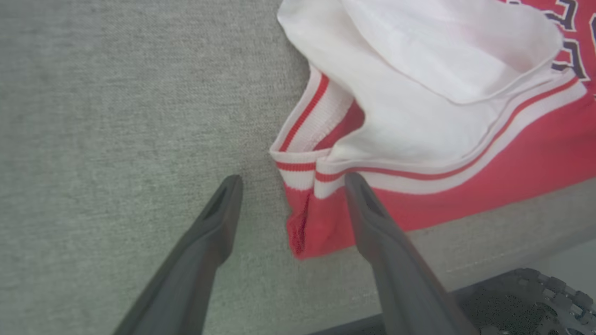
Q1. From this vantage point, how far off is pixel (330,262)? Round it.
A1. about 13 cm

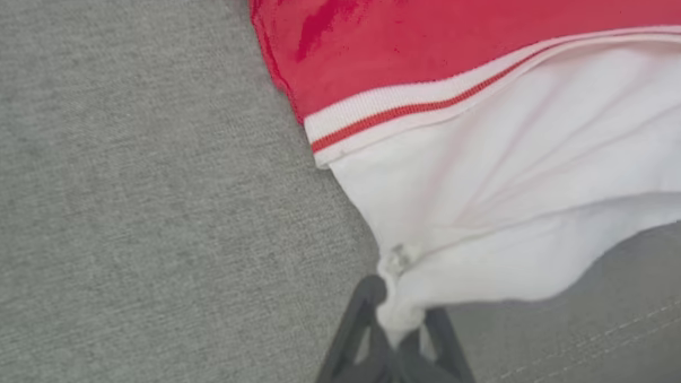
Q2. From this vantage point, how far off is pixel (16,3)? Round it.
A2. about 22 cm

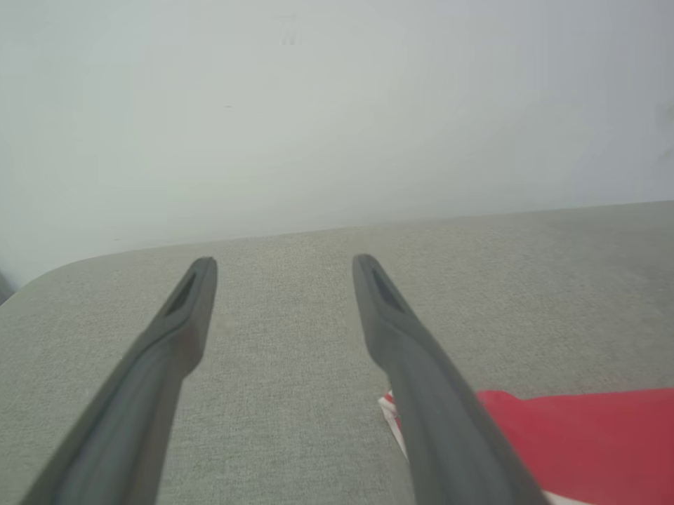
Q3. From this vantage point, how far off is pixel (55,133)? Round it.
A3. about 55 cm

